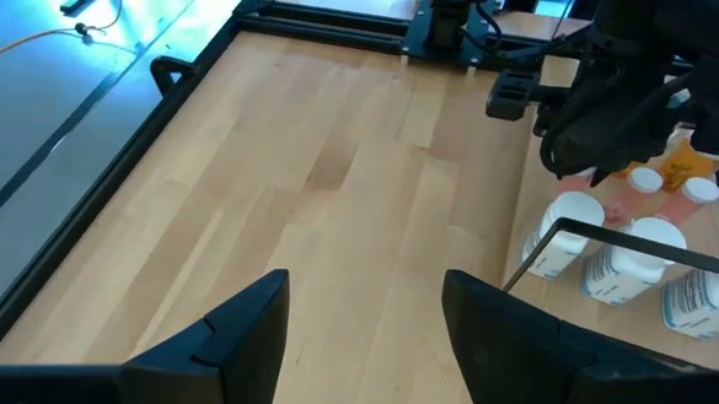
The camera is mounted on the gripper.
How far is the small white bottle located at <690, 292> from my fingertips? 370 millimetres
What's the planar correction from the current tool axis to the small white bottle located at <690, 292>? 293 millimetres to the right, 112 millimetres down
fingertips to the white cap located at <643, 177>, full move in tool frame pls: 285 millimetres to the right, 29 millimetres down, 269 millimetres forward
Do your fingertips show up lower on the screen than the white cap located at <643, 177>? yes
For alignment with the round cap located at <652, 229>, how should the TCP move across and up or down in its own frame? 250 millimetres to the right, 56 millimetres down
